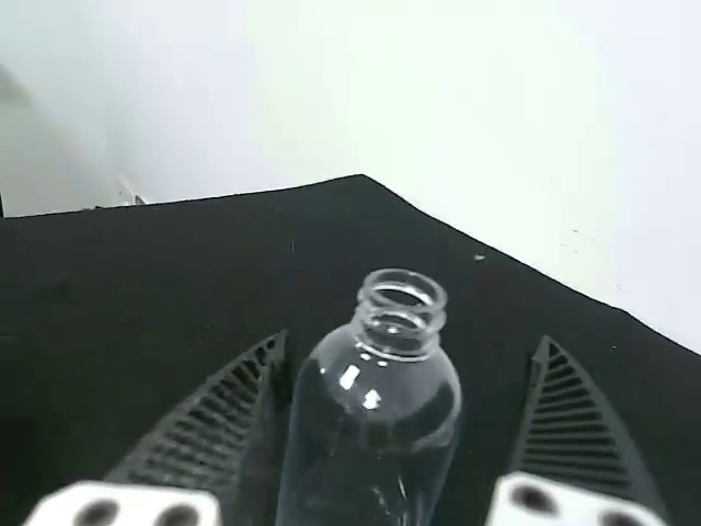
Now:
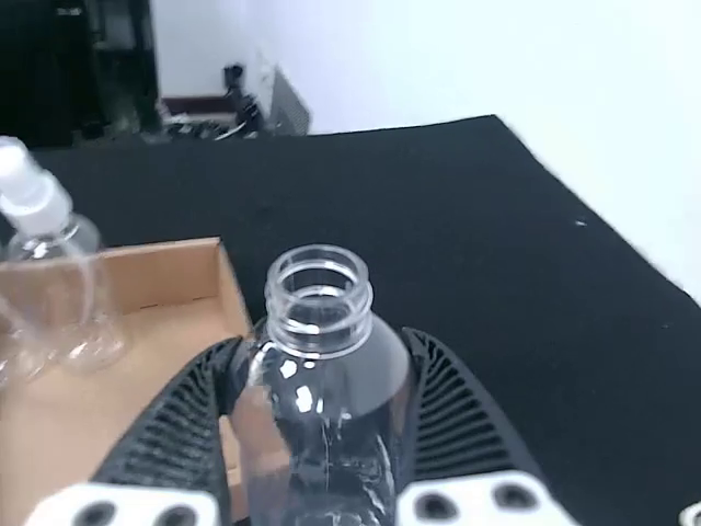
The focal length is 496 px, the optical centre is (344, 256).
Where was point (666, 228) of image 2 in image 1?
[569, 249]
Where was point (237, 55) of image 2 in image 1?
[94, 195]
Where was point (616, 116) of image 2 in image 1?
[483, 147]
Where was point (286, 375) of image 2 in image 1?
moved
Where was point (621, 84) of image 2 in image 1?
[479, 114]
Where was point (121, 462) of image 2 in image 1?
on the gripper
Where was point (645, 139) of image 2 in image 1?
[519, 162]
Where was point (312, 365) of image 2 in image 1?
moved
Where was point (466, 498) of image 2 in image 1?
on the gripper
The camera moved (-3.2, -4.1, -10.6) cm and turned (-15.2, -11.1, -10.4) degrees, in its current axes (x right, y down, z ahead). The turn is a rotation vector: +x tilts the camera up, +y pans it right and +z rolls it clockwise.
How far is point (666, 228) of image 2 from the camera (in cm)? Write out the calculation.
Match in image 1: (569, 249)
Lens distortion: small
Without the rotation = (569, 249) rotated by (15.2, 11.1, 10.4) degrees = (717, 163)
Disparity in y = 163 - 228 = -65 px
Pixels from centre = 163 - 256 = -93 px
Depth = (focal length * move down - pixels from centre * move ahead) / disparity = (496 * (-4.1) - (-93) * (-10.6)) / (-65) = (-2033.6 - 985.8) / (-65) = -3019.4 / (-65) = 46.5 cm
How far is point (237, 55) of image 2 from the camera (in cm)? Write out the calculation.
Match in image 1: (94, 195)
Lens distortion: small
Without the rotation = (94, 195) rotated by (15.2, 11.1, 10.4) degrees = (217, 27)
Disparity in y = 27 - 55 = -28 px
Pixels from centre = 27 - 256 = -229 px
Depth = (focal length * move down - pixels from centre * move ahead) / disparity = (496 * (-4.1) - (-229) * (-10.6)) / (-28) = (-2033.6 - 2427.4) / (-28) = -4461 / (-28) = 159.3 cm
